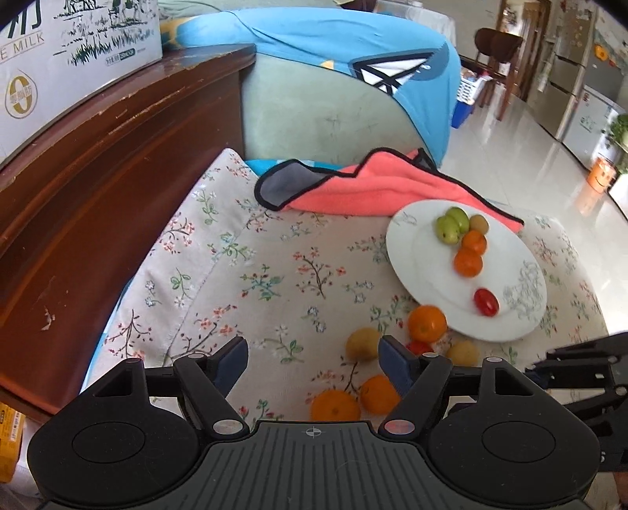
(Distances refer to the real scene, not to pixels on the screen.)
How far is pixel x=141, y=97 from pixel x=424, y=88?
0.336 m.
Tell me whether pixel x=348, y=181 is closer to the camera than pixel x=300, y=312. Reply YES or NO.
NO.
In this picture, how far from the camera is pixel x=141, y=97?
0.165 m.
